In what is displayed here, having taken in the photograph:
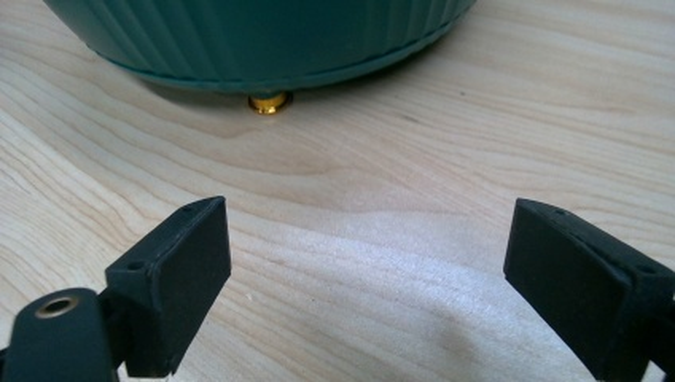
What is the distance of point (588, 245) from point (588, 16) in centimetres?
22.4

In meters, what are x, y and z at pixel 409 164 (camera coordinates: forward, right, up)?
(0.162, 0.034, 0.012)

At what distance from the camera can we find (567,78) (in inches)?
7.45

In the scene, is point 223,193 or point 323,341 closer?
point 323,341

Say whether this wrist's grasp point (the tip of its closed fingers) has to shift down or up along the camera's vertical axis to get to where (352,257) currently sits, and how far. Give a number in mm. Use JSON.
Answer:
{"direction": "down", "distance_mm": 20}

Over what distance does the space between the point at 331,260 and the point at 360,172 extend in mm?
45

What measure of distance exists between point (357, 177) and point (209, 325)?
8.6 cm

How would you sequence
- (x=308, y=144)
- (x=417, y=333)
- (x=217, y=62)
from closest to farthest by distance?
(x=417, y=333) → (x=217, y=62) → (x=308, y=144)

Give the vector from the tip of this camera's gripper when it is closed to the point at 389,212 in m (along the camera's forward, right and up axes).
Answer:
(0.036, 0.014, -0.003)

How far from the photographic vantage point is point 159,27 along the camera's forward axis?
0.131m

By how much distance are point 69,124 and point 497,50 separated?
0.823ft

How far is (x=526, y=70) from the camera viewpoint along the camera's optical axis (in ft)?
0.638

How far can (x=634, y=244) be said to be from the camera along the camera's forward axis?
134 mm

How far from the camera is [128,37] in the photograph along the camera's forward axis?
0.140 m

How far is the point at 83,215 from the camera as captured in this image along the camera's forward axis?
0.157 m

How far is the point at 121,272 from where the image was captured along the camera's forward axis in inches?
2.37

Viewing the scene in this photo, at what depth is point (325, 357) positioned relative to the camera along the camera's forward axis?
11.8 cm

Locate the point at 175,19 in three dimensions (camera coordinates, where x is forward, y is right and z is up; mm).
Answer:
(126, -59, 63)

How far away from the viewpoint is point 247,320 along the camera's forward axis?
126 mm

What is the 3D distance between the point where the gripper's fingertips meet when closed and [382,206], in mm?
39

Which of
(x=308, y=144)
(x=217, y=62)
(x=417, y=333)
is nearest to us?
(x=417, y=333)

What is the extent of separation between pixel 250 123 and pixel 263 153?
2.3 centimetres

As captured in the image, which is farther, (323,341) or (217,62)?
(217,62)

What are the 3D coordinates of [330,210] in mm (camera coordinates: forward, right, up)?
(150, -3, -9)

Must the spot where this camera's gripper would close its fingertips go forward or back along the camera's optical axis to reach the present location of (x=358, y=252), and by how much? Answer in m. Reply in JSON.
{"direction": "forward", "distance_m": 0.026}

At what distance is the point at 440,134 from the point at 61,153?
0.642ft

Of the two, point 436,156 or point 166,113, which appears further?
point 166,113
